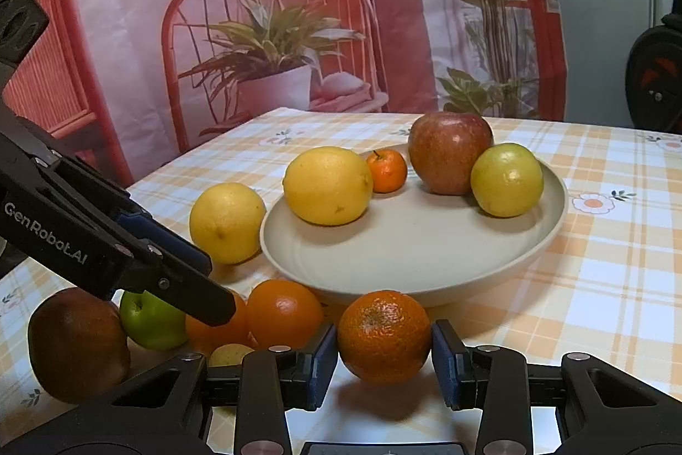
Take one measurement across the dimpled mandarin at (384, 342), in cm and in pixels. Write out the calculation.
True size ≈ 3.3 cm
Edges: (384, 290), (384, 385)
Size in pixels = 385 − 290 = 95 px
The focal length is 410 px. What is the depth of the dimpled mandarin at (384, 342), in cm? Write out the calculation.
Distance from the camera = focal length × true size / size in pixels = 410 × 3.3 / 95 = 14.2 cm
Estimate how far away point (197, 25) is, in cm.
60.3
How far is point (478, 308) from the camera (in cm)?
20.1
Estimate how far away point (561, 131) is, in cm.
39.3
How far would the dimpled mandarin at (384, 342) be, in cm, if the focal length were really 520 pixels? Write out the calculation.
Distance from the camera = focal length × true size / size in pixels = 520 × 3.3 / 95 = 18.1 cm
